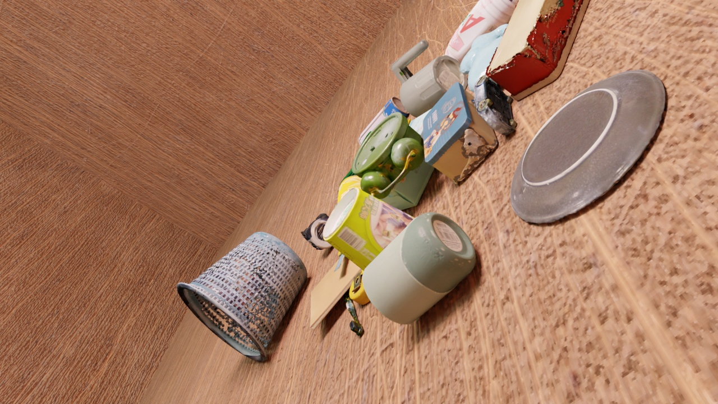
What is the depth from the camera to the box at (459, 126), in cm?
75.0
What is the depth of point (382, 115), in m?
1.171
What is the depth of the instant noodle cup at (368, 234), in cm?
67.5
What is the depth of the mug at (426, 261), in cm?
57.3
